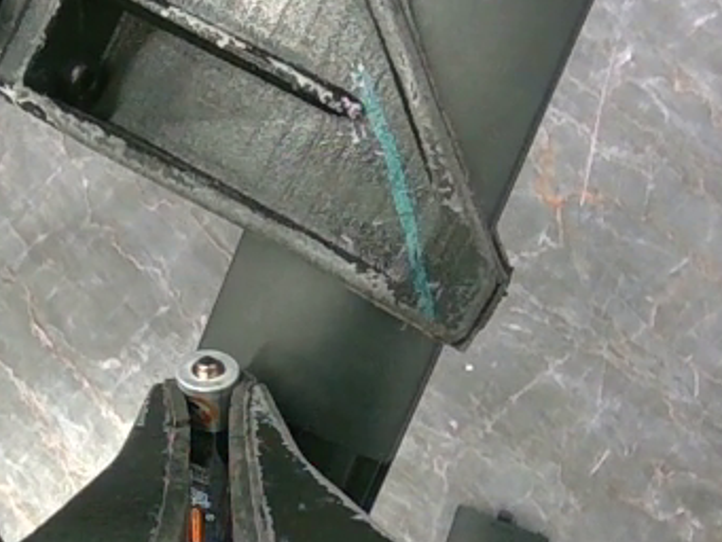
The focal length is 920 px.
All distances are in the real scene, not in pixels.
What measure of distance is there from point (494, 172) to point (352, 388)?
4.1 cm

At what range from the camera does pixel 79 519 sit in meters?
0.086

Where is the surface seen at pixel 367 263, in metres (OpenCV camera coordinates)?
(0.000, -0.001, 0.141)

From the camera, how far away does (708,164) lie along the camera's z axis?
44.1 cm

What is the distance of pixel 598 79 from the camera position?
1.503ft

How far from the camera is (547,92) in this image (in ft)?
0.487

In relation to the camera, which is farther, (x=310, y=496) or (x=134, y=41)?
(x=134, y=41)

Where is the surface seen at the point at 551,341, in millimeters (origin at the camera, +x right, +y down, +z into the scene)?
(81, 31, 417)

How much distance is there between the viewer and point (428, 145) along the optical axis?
13.9cm

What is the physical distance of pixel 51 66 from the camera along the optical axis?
5.49 inches

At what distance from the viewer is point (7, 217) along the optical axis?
1.484ft

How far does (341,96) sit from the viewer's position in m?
0.141

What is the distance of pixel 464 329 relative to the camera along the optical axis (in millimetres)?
141

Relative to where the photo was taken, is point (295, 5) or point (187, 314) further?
point (187, 314)

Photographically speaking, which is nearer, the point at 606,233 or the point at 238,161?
the point at 238,161

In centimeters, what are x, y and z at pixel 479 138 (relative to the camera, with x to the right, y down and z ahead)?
(1.8, -2.0, 14.6)

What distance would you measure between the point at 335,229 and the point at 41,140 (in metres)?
0.369

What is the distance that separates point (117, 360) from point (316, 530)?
1.171 feet

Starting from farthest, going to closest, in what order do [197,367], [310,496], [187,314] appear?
[187,314] → [197,367] → [310,496]

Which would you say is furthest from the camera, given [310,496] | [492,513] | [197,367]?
[492,513]

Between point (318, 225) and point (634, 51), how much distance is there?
1.179 feet

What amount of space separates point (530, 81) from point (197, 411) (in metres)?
0.071

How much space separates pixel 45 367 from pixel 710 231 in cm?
31.0
